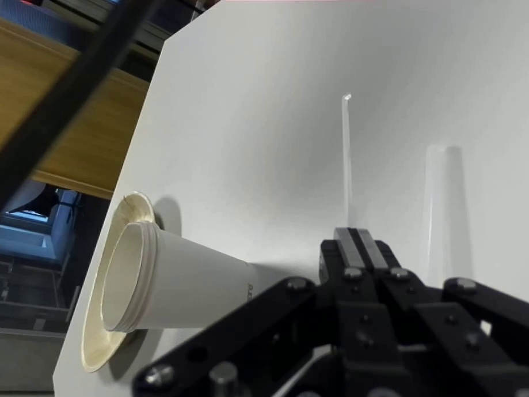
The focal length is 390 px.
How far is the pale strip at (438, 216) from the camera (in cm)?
19.1
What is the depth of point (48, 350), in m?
3.463
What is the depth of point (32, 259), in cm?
433.0
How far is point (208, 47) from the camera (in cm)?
58.5
